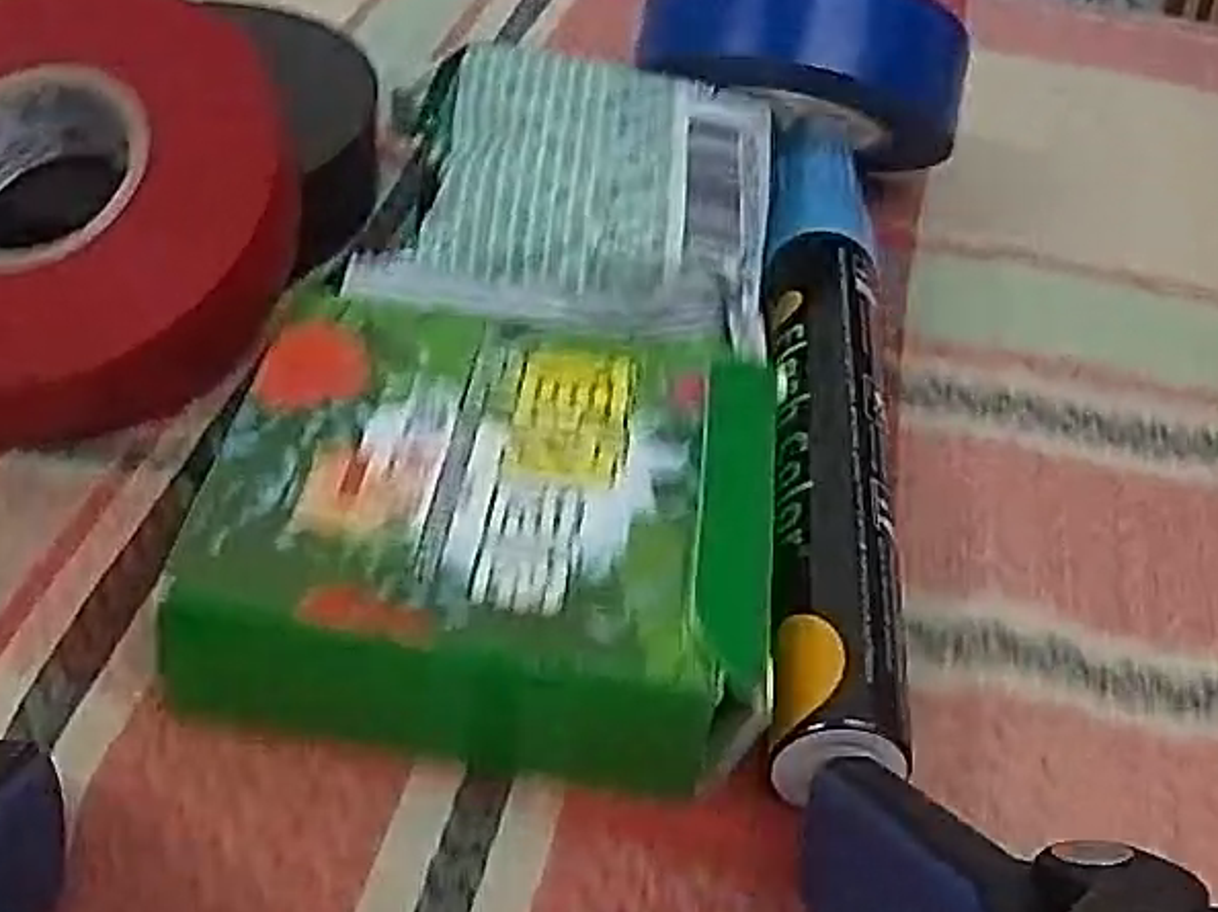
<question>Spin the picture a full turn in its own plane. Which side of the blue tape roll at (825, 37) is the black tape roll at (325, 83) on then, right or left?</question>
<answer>Left</answer>
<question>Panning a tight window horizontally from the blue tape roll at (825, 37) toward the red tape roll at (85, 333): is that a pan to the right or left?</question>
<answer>Left</answer>
